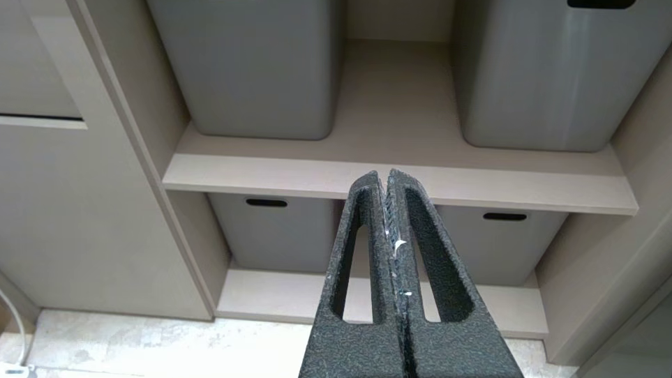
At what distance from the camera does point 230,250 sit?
3.201 ft

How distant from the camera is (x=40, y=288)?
0.905 meters

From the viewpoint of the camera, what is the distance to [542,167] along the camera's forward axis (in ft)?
2.221

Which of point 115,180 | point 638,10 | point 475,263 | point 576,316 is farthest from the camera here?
point 475,263

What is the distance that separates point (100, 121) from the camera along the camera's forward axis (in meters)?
0.567

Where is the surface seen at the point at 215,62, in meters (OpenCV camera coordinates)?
(-0.161, -0.170, 0.615)

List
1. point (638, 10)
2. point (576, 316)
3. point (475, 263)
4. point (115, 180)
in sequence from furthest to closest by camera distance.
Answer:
point (475, 263), point (576, 316), point (115, 180), point (638, 10)

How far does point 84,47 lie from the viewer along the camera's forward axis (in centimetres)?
49.3

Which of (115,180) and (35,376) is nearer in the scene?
(115,180)

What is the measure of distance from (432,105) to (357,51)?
0.705 feet

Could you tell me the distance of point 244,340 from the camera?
3.068ft

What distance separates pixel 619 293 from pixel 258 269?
0.695m

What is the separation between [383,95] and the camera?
804 mm

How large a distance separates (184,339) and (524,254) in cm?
71.6

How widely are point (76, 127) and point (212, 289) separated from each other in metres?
0.442

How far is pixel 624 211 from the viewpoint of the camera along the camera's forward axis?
2.062 feet

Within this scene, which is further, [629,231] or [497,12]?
[629,231]

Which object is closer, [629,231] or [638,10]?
[638,10]

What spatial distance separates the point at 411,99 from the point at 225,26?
353 millimetres

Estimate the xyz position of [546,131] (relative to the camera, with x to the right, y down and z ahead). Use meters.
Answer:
(0.312, -0.085, 0.662)

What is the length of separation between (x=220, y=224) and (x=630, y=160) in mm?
709

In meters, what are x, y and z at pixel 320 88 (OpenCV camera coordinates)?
(-0.022, -0.143, 0.644)

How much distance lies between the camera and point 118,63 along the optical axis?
21.29 inches
